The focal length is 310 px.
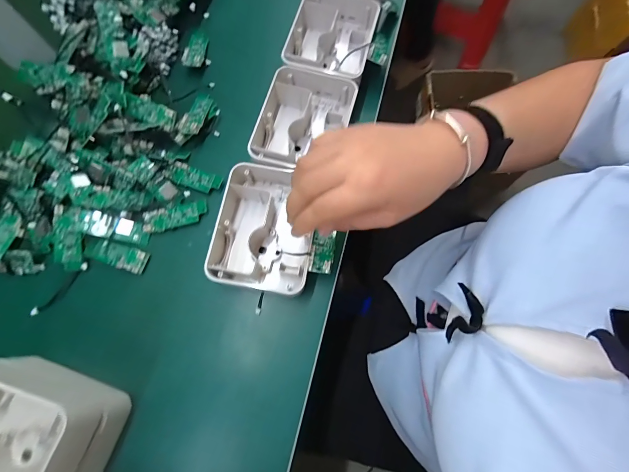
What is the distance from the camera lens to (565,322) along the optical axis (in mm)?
196

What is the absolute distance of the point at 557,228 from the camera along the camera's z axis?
231 millimetres

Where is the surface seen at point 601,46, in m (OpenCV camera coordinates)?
(1.014, -0.671, 1.096)

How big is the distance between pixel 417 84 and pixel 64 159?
4.022 ft

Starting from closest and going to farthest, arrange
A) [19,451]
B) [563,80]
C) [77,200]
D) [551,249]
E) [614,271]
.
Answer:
[614,271]
[551,249]
[19,451]
[563,80]
[77,200]

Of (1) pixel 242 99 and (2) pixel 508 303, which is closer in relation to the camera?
(2) pixel 508 303

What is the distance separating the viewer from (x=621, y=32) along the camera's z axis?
1.05m

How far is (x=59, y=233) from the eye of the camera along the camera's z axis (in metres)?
0.33

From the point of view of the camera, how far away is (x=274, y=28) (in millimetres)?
520

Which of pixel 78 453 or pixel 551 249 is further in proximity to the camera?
pixel 78 453

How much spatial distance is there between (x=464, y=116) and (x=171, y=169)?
314 mm

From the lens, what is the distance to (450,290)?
286 mm

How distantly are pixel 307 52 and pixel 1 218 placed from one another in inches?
16.84

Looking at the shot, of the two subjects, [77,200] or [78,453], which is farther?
[77,200]

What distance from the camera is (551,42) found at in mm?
1379

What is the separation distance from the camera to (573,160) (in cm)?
31.2

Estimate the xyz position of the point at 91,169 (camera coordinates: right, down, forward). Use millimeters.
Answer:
(-251, -74, 348)

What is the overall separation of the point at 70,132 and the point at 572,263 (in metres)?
0.48

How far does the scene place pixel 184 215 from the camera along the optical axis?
350 millimetres

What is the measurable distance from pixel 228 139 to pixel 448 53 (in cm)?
122.7

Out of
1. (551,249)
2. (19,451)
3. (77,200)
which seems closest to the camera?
(551,249)

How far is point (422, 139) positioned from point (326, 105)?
18.8cm

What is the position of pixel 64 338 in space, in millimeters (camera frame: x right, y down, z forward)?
(-266, 109, 329)
